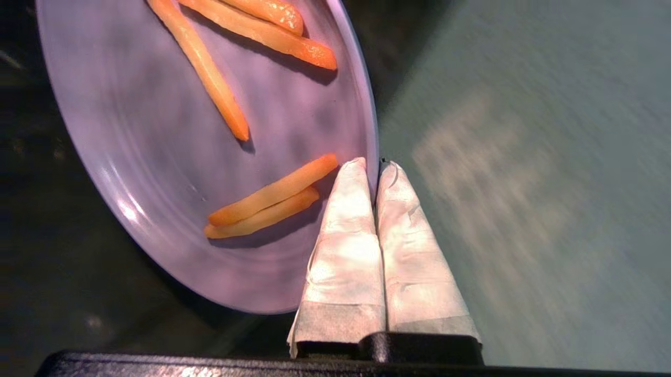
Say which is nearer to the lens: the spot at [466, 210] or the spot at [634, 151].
the spot at [634, 151]
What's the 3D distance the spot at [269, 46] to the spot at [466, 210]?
15.8cm
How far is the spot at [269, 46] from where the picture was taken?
15.0cm
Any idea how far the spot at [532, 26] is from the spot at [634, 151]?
8.2cm
